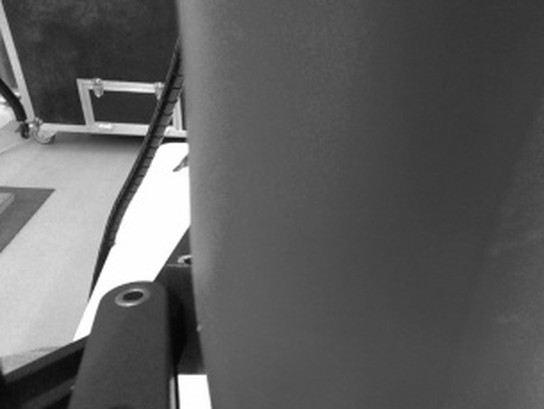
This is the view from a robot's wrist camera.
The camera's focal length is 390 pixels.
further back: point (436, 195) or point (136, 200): point (136, 200)
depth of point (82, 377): 6.3 centimetres
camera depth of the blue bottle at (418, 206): 4.4 centimetres
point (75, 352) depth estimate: 7.8 centimetres
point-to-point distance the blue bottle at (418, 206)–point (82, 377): 5.8 centimetres
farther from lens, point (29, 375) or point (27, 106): point (27, 106)
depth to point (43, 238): 151.3 centimetres
